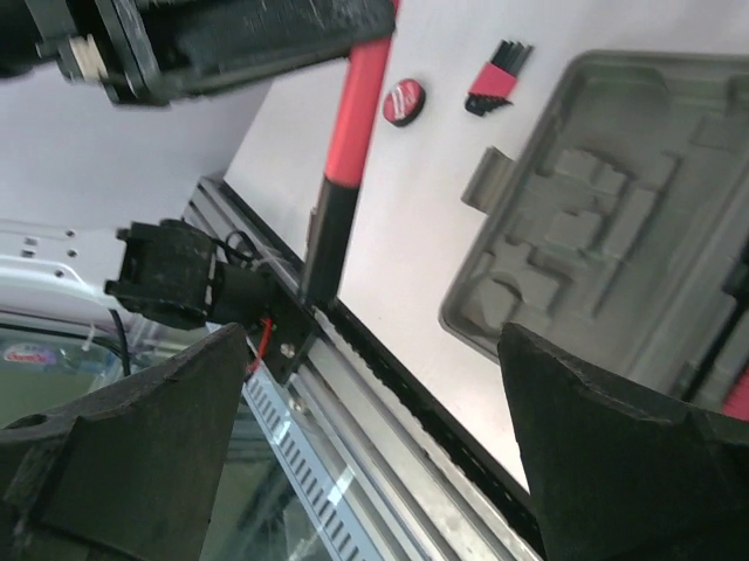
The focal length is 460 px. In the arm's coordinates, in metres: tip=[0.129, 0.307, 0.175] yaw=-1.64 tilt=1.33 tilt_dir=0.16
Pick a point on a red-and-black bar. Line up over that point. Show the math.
Red-and-black bar: pixel (325, 246)
Where the gripper would land: (567, 380)
Gap right in the picture ≈ -0.028 m
Gap up in the picture ≈ 0.040 m
Picture right, in the arm's axes = (cos(yaw), sin(yaw)) = (cos(-1.64), sin(-1.64)) = (-0.069, -0.998)
Picture up, in the arm's axes = (-sin(yaw), cos(yaw)) = (0.998, -0.069)
Move = gap right × picture right + gap up × picture up = -0.028 × (-0.069, -0.998) + 0.040 × (0.998, -0.069) = (0.042, 0.025) m
New position = tip + move = (0.129, 0.307) + (0.042, 0.025) = (0.171, 0.332) m
Distance to move = √(0.042² + 0.025²) = 0.049 m
Lined up before moving (within 0.02 m)? 0.049 ≥ 0.02, so no
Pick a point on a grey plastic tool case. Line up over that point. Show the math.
Grey plastic tool case: pixel (610, 242)
Where the gripper would land: (567, 380)
Gap right in the picture ≈ 0.040 m
Gap up in the picture ≈ 0.073 m
Picture right, in the arm's axes = (cos(yaw), sin(yaw)) = (cos(-1.64), sin(-1.64)) = (-0.069, -0.998)
Picture up, in the arm's axes = (-sin(yaw), cos(yaw)) = (0.998, -0.069)
Move = gap right × picture right + gap up × picture up = 0.040 × (-0.069, -0.998) + 0.073 × (0.998, -0.069) = (0.070, -0.045) m
New position = tip + move = (0.129, 0.307) + (0.070, -0.045) = (0.199, 0.262) m
Distance to move = √(0.070² + (-0.045)²) = 0.083 m
Lined up before moving (within 0.02 m)? 0.083 ≥ 0.02, so no
